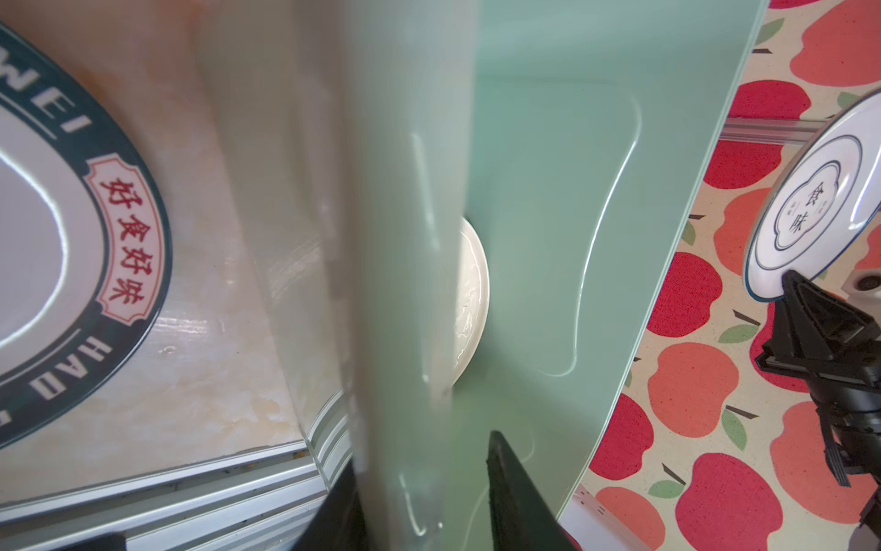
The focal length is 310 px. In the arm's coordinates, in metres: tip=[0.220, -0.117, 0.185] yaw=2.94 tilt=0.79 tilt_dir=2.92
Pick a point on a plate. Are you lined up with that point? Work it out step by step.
Plate: pixel (84, 221)
Spot straight below the gripper: (248, 263)
Offset right in the picture ≈ -0.060 m
Offset up in the picture ≈ 0.044 m
Picture right, in the arm's axes = (cos(yaw), sin(yaw)) = (cos(2.94), sin(2.94)) = (-0.980, 0.200)
Picture up, in the arm's axes = (-sin(yaw), cos(yaw)) = (-0.200, -0.980)
Move = offset right × picture right + offset up × picture up = -0.060 × (-0.980, 0.200) + 0.044 × (-0.200, -0.980) = (0.050, -0.055) m
Goal = tip + move = (0.220, -0.117) + (0.050, -0.055) = (0.270, -0.172) m
Length of the move = √(0.050² + (-0.055)²) = 0.074 m
Lined up (within 0.02 m)? 0.074 ≥ 0.02, so no
